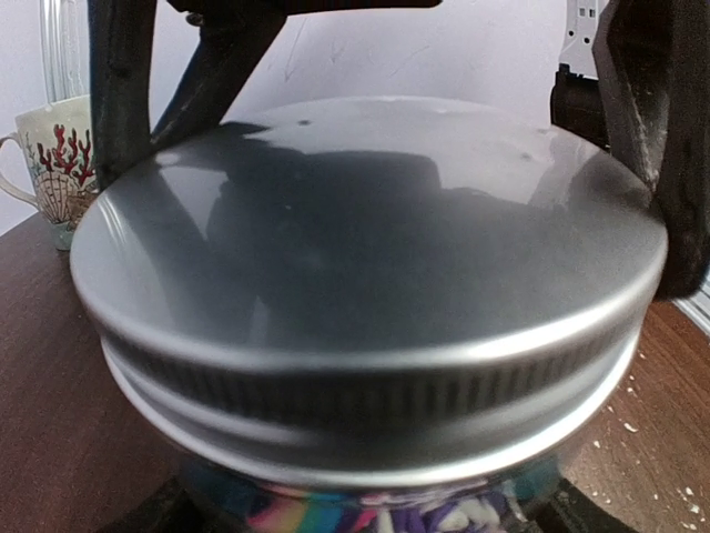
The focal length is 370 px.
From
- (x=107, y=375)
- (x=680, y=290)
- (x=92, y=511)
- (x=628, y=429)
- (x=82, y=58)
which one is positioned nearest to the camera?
(x=680, y=290)

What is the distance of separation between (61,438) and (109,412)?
0.089 feet

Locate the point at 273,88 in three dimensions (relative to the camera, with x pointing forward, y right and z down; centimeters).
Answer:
(50.8, -13.8, -28.8)

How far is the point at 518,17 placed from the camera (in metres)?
0.456

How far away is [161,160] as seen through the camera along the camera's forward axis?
0.201 feet

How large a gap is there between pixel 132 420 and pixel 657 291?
17.6 centimetres

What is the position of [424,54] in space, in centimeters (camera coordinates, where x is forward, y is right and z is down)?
(49.2, 9.1, -33.7)

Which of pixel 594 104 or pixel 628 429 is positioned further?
pixel 594 104

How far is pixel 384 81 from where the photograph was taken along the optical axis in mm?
512

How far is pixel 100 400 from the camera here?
0.452 feet

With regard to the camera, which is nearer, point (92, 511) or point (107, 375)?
point (92, 511)

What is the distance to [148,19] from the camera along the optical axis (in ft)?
0.169

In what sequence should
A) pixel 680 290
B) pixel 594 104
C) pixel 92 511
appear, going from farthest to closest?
1. pixel 594 104
2. pixel 92 511
3. pixel 680 290

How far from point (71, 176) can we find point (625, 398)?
427mm

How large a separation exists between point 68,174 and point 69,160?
1.3cm

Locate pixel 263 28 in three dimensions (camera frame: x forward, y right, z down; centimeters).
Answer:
(8.9, -2.9, -7.2)

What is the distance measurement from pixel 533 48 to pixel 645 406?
1.877ft

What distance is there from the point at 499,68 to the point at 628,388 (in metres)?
0.531

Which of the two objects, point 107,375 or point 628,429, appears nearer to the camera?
point 628,429

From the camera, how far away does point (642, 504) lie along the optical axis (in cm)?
9.3

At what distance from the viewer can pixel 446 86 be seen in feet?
1.694

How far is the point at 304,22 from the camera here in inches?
18.15

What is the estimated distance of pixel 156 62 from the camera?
468mm
